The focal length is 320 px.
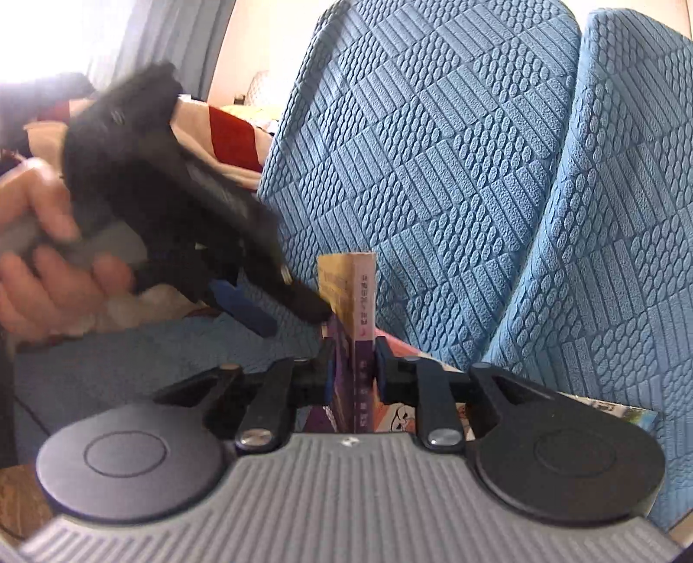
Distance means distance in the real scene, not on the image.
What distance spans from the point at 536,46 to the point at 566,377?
0.929ft

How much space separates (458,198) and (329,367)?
214 mm

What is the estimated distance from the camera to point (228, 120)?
0.530 metres

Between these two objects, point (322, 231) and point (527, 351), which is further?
point (322, 231)

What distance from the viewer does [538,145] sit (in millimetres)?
214

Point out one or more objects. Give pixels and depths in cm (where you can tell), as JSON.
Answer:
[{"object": "book", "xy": [360, 286], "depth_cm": 11.4}, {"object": "colourful comic", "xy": [403, 416]}]

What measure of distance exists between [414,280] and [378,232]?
0.059 m

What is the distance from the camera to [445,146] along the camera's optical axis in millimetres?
266

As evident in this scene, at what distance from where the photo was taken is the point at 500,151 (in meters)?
0.235

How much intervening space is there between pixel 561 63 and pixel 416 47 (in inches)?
5.88

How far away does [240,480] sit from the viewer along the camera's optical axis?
4.4cm

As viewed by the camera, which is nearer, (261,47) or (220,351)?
(220,351)

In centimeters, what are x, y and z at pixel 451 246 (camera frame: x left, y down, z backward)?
(-8.6, -2.1, -27.0)

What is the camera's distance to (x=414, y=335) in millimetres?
303

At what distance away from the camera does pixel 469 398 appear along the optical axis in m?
0.084

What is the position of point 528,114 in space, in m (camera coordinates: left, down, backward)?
(-0.146, -0.130, -0.216)

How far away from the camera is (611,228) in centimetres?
17.7
